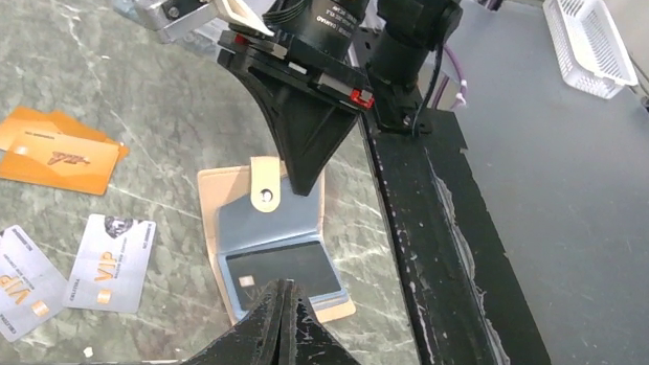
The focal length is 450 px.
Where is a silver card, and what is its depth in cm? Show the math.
Location: (112, 264)
Edge pixels: (76, 256), (145, 271)
Apparent size = sqrt((145 - 76)**2 + (271 - 256)**2) = 71 px
Actual size ~ 5.4 cm
Distance from the camera = focal length * actual size / apparent size = 450 * 5.4 / 71 = 34.2 cm
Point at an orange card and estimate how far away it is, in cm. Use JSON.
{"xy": [60, 159], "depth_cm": 39.7}
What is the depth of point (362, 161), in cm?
49.1
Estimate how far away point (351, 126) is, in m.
0.34
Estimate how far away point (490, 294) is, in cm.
42.7
